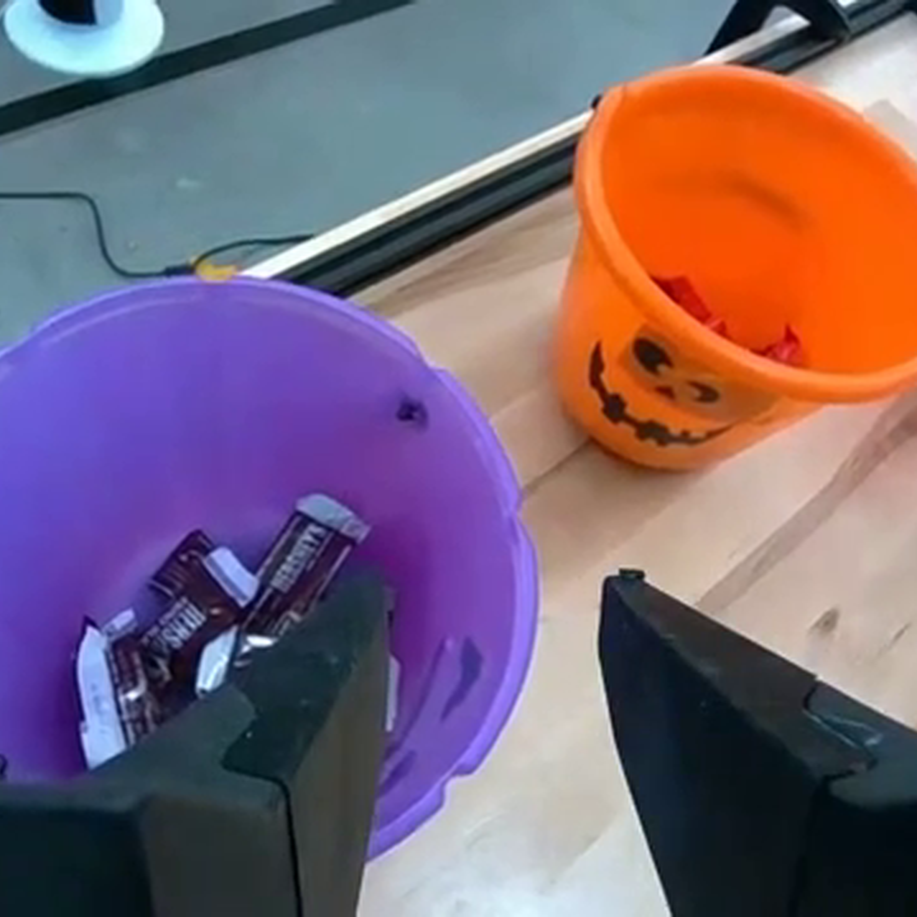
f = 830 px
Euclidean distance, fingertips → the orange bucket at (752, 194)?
approx. 0.361 meters
